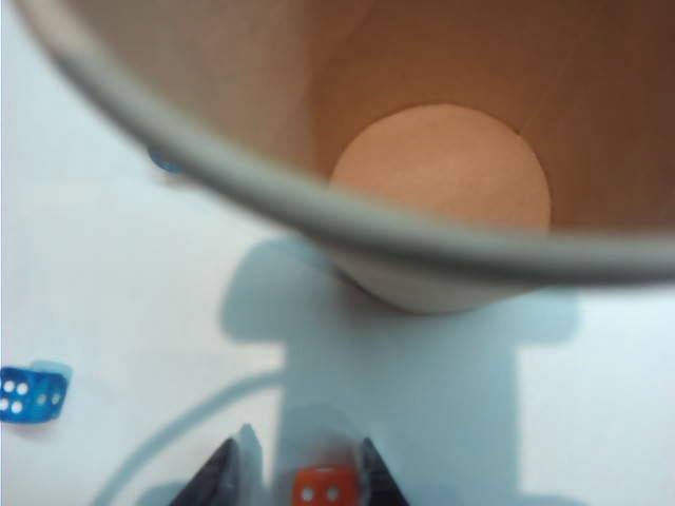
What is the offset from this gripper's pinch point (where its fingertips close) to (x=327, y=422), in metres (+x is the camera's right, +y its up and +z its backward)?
(0.005, -0.001, -0.012)

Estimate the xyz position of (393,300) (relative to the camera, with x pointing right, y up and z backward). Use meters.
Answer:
(0.011, -0.011, -0.103)

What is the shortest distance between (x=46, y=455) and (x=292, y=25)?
0.110m

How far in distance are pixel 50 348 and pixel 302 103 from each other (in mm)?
87

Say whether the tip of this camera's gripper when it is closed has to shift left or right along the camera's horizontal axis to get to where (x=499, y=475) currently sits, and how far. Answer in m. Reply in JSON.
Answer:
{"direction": "right", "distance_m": 0.042}

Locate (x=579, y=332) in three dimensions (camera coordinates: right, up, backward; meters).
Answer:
(0.052, -0.018, -0.107)

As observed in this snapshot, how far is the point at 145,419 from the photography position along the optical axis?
0.368 feet

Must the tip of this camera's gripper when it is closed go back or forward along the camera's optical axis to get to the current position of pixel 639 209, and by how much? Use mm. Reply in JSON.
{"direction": "back", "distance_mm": 27}

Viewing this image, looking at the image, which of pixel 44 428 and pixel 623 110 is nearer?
pixel 623 110

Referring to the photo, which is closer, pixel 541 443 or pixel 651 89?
pixel 651 89

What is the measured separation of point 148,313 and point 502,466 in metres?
0.089

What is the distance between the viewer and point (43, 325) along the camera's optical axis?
12.1cm

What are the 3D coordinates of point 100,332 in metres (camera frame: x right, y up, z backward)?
(-0.060, -0.020, -0.119)

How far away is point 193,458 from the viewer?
109 millimetres

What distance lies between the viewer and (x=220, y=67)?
0.063 metres

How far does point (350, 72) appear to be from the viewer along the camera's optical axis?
99 mm

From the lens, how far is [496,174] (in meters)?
0.113

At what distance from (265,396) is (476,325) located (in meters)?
0.051

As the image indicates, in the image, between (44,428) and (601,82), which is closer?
(601,82)

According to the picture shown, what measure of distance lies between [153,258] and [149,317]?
0.049 feet

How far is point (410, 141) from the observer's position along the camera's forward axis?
118 millimetres

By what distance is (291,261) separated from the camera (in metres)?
0.118

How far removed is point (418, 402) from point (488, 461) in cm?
1.9

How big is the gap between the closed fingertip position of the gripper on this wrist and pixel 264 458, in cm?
1.7

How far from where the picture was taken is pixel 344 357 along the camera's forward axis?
4.37 inches
